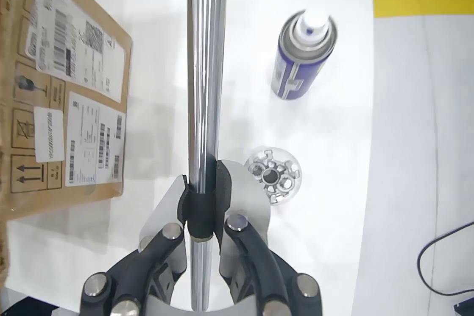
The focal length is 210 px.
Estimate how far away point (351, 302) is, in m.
0.243
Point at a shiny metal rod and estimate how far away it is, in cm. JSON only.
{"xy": [204, 69], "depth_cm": 9.4}
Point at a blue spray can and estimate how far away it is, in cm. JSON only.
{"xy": [302, 58], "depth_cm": 15.5}
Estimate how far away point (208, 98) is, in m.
0.100
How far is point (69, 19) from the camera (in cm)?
18.4
